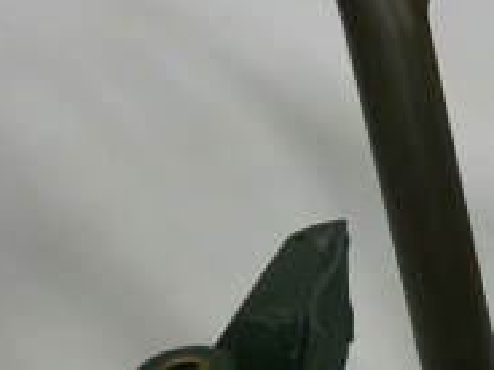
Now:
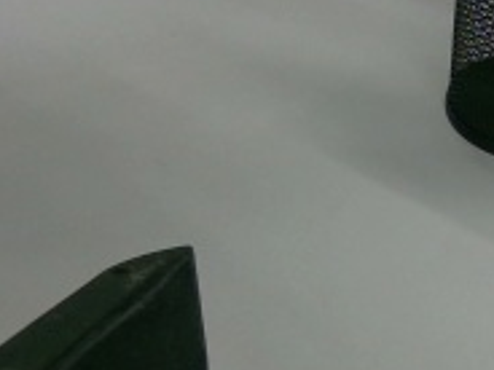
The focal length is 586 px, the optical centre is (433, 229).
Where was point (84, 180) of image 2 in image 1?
[274, 216]
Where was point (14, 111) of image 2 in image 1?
[207, 127]
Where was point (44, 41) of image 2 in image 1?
[232, 60]
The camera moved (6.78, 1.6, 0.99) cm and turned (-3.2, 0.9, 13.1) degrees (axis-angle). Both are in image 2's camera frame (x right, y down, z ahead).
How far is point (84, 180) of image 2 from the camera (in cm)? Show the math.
Match in image 1: (274, 216)
Lens distortion: small
Corrected for the turn = (274, 216) rotated by (3.2, -0.9, -13.1) degrees = (261, 221)
Parallax in x = 261 − 84 = 177 px
Pixels from centre = 261 − 433 = -172 px
Depth = (focal length × move right − pixels from centre × move ahead) ÷ parallax = (586 × 6.78 − (-172) × 0.99) ÷ 177 = (3973.08 − (-170.28)) ÷ 177 = 4143.36 ÷ 177 = 23.4 cm
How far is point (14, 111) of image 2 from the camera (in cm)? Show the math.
Match in image 1: (207, 127)
Lens distortion: small
Corrected for the turn = (207, 127) rotated by (3.2, -0.9, -13.1) degrees = (173, 149)
Parallax in x = 173 − 14 = 159 px
Pixels from centre = 173 − 433 = -260 px
Depth = (focal length × move right − pixels from centre × move ahead) ÷ parallax = (586 × 6.78 − (-260) × 0.99) ÷ 159 = (3973.08 − (-257.4)) ÷ 159 = 4230.48 ÷ 159 = 26.6 cm
